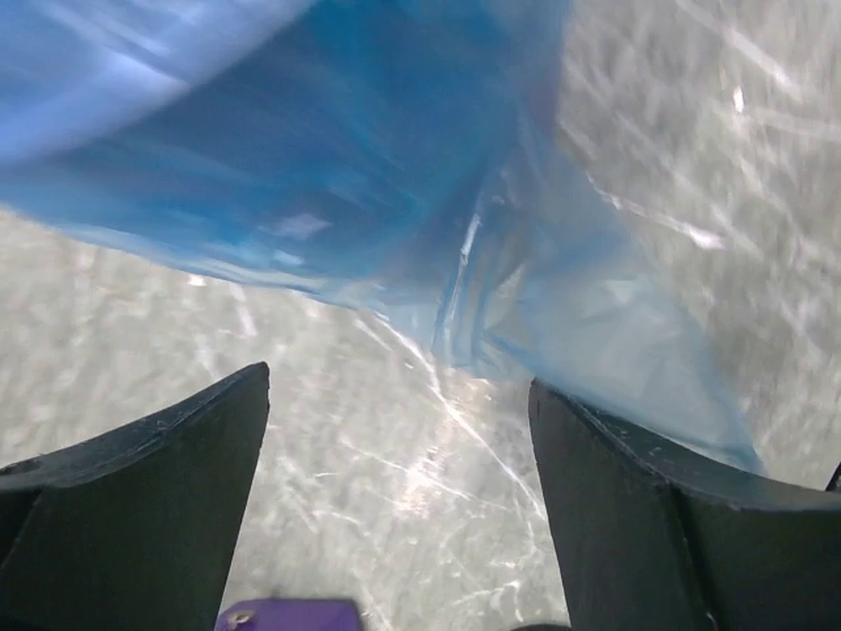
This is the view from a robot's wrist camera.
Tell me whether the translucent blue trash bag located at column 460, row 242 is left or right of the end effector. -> Right.
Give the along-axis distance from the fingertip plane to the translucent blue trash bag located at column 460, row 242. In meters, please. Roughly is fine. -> Looks like 0.17 m.
